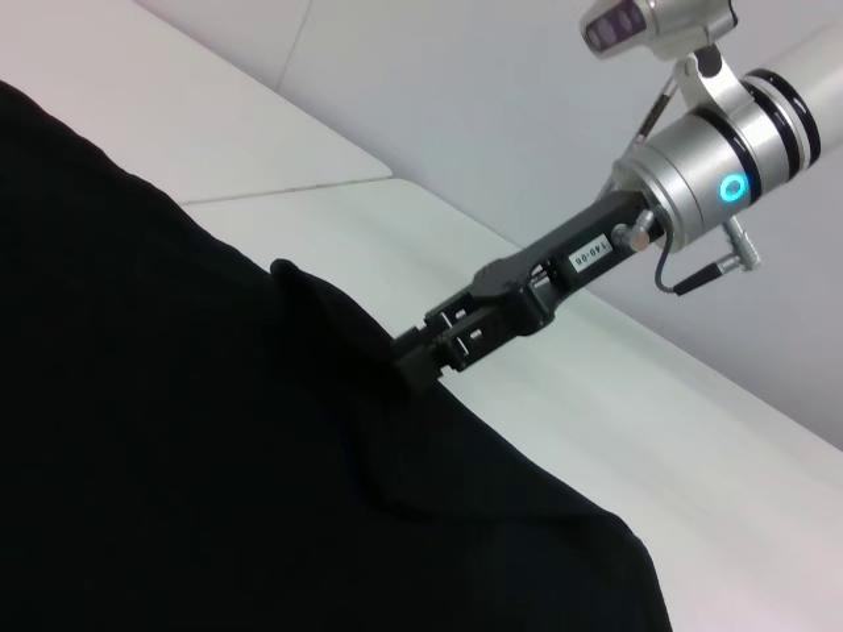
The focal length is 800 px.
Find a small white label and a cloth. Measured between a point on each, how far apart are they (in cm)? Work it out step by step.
Small white label: pixel (596, 249), depth: about 40.5 cm
Cloth: pixel (224, 461), depth: about 34.7 cm
Difference across the image: about 19.9 cm
Depth difference = 40.5 - 34.7 = 5.8 cm
Total distance = sqrt(difference across the image^2 + depth difference^2) = sqrt(19.9^2 + 5.8^2) = 20.7 cm
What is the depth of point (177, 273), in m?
0.461
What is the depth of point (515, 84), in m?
0.829
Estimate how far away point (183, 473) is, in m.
0.330
